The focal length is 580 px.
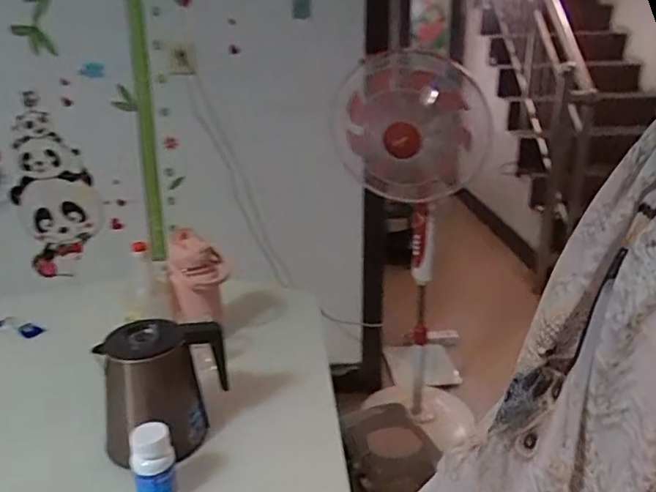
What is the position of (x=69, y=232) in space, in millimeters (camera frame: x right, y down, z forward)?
(-866, -45, 1937)

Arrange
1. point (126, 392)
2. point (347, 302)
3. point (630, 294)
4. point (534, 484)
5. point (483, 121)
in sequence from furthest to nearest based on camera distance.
point (347, 302)
point (483, 121)
point (126, 392)
point (534, 484)
point (630, 294)

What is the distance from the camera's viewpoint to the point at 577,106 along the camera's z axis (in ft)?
8.59

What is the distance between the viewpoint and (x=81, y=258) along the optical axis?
195.7 cm

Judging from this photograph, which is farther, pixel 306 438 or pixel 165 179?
pixel 165 179

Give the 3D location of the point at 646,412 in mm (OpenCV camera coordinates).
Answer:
(143, 75, 260)

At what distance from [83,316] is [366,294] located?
0.96 meters

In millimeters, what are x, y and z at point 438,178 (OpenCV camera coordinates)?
(282, -173, 1478)

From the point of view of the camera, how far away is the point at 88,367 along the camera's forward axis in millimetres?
1102

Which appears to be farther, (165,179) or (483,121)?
(165,179)

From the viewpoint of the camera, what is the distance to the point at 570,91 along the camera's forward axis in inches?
101.95

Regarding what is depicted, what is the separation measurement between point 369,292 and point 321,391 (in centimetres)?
93.9

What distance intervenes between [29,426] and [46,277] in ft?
3.82

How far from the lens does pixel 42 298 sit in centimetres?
127.8

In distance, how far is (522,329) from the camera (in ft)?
8.51

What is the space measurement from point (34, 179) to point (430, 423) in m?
1.57

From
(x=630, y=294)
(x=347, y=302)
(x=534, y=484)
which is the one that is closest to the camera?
(x=630, y=294)

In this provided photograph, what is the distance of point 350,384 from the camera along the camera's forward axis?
2093 millimetres

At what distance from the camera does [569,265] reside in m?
0.30

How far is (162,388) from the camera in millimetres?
806

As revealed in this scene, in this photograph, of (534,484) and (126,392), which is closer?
(534,484)

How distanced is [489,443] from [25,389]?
37.11 inches

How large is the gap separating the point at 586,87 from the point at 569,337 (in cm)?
264.9
